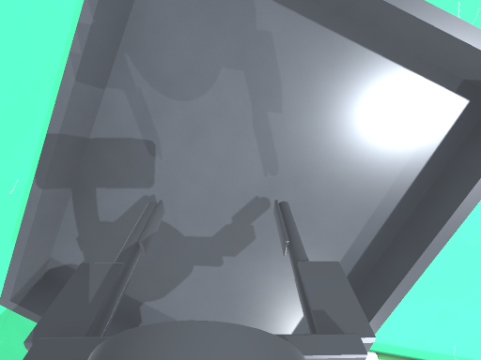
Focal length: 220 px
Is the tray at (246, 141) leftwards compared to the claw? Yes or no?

No.

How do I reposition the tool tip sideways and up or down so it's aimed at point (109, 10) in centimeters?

Shift 6 cm to the left and 10 cm up.

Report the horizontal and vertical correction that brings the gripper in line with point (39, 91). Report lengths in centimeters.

About 13 cm to the left and 6 cm up.

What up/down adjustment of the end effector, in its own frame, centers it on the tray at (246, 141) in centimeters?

Jog 3 cm up.

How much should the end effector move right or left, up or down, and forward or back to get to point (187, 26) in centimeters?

It needs 2 cm to the left, 9 cm up and 6 cm forward.

